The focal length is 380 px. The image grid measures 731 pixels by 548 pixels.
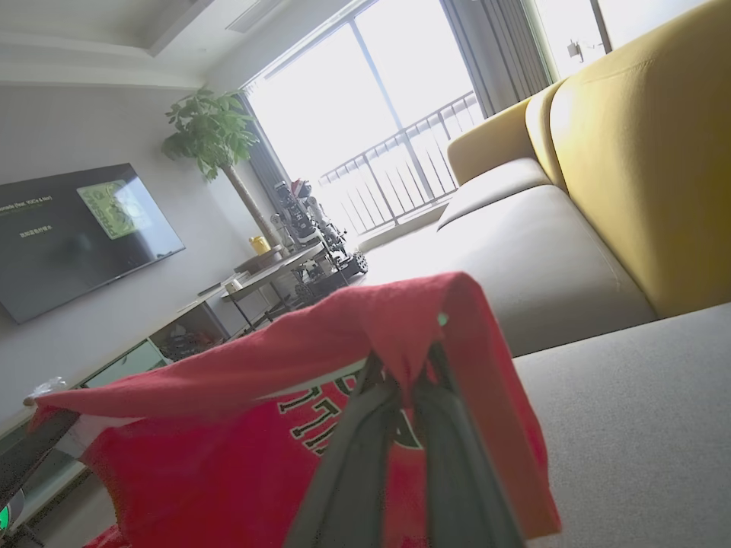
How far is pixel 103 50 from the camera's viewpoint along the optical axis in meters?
3.11

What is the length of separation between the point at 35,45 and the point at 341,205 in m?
2.73

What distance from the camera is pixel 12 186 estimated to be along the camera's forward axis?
2.28 m

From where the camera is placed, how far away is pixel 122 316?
264.6 centimetres

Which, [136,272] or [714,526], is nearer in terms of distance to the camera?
[714,526]

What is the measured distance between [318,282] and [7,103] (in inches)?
90.68

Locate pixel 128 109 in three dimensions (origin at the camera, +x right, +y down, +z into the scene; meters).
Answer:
(-1.913, -1.324, 3.286)

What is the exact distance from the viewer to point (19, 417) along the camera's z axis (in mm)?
1785

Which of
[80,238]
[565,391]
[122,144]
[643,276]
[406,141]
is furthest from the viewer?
[406,141]

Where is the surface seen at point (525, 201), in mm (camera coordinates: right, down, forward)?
(575, -263, 1327)

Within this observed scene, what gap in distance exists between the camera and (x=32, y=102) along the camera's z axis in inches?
105.49

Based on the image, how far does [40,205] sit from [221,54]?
92.93 inches

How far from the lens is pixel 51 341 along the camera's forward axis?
224.8cm

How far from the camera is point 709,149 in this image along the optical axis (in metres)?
0.42

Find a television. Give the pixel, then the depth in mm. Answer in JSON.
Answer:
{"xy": [51, 235], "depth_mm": 2366}

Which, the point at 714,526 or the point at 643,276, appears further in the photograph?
the point at 643,276

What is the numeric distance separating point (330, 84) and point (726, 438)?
4.39 meters

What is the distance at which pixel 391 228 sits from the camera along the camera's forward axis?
13.784 feet

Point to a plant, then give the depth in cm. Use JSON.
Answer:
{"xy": [206, 130], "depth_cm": 345.9}
